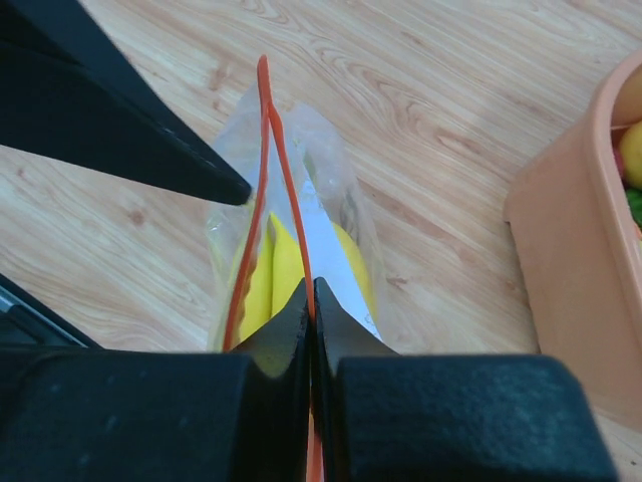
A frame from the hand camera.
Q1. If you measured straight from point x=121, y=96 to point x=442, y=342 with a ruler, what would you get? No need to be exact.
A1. They're about 347 millimetres apart.

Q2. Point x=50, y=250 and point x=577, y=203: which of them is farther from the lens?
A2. Point x=50, y=250 is farther.

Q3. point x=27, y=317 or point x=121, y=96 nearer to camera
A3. Point x=121, y=96 sits closer.

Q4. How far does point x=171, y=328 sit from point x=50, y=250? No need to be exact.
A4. Around 143 millimetres.

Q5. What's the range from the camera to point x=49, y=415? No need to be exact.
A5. The depth is 31 millimetres.

